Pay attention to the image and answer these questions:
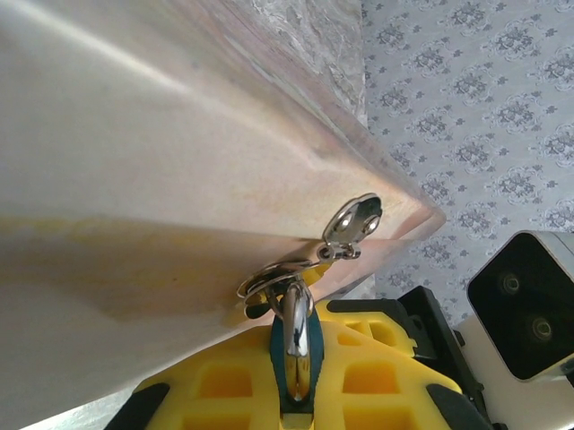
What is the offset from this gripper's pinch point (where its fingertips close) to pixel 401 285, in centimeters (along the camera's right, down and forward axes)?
(21.4, 9.6, 55.9)

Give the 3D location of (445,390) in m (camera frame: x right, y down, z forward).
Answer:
(0.028, 0.031, 0.061)

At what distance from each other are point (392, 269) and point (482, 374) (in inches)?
20.64

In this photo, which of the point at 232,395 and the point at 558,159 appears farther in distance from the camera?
the point at 558,159

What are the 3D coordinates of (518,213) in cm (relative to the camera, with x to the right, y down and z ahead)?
(36.9, -0.2, 55.0)

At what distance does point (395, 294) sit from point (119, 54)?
2.221 ft

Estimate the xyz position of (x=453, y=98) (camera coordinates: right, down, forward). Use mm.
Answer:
(285, -196, 590)

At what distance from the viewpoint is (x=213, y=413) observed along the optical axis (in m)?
0.059

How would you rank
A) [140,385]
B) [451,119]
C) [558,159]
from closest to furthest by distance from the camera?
[140,385] → [558,159] → [451,119]

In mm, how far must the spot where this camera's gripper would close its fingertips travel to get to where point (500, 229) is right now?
585

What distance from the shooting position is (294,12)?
398mm

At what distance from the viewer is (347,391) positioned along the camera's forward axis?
0.063 meters

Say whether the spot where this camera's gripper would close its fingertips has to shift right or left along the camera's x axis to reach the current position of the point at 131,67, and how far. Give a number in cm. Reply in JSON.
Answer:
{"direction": "left", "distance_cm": 2.2}

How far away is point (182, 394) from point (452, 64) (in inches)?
26.38

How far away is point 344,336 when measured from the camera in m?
0.084

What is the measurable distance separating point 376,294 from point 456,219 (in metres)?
0.203

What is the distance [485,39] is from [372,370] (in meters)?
0.656

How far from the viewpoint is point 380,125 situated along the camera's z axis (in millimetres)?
655

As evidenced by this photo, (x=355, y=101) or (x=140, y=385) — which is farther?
(x=355, y=101)

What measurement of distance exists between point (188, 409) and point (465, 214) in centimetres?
62.3

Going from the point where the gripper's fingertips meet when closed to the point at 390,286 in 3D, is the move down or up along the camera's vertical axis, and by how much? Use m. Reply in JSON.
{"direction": "down", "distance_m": 0.100}

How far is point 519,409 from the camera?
14.1 centimetres

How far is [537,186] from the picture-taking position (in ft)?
1.756

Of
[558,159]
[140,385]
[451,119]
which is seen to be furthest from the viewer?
[451,119]

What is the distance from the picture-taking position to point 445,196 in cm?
60.7

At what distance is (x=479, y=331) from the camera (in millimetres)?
156

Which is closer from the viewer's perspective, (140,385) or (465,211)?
(140,385)
